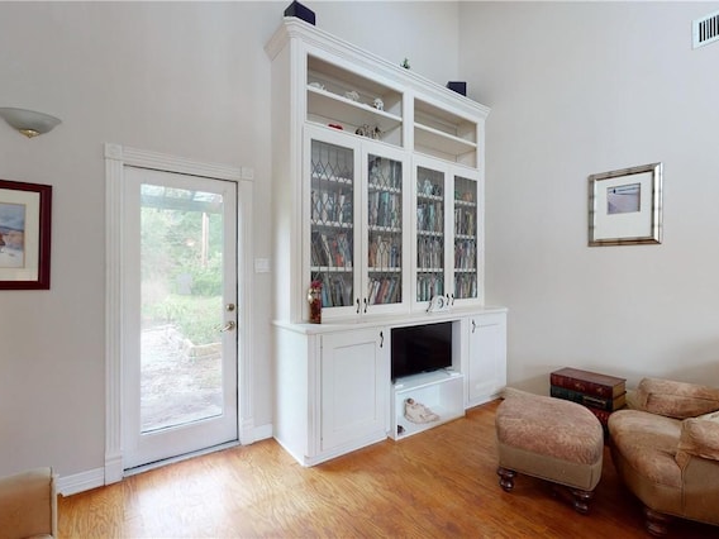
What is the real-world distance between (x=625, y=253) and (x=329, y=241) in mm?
2309

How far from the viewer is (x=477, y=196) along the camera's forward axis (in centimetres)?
365

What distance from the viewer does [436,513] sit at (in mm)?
1853

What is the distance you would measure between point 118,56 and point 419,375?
10.2 feet

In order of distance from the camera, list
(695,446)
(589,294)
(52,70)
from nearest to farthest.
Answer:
1. (695,446)
2. (52,70)
3. (589,294)

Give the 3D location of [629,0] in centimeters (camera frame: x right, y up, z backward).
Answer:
(207, 206, -274)

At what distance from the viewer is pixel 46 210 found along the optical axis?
6.25 ft

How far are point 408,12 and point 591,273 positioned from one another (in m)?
3.05

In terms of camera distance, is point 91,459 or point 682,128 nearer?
point 91,459

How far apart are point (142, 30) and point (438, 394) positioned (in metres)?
3.47

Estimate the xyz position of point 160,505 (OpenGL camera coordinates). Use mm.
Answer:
(-1085, -1283, -1891)

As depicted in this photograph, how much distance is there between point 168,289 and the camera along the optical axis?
2326mm

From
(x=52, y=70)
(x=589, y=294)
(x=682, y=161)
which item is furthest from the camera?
(x=589, y=294)

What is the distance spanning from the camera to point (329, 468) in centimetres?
226

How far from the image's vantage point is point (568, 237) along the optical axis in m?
3.11

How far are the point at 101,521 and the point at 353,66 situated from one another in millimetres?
3244

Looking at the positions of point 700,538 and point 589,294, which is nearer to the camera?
point 700,538

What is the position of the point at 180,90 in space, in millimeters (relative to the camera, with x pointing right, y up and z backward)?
(-1205, 1202, -2341)

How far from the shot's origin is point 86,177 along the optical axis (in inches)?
79.8

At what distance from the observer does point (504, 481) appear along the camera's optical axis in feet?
6.74

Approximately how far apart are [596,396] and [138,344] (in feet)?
10.4

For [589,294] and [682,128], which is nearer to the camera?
[682,128]

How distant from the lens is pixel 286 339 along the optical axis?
2502 millimetres
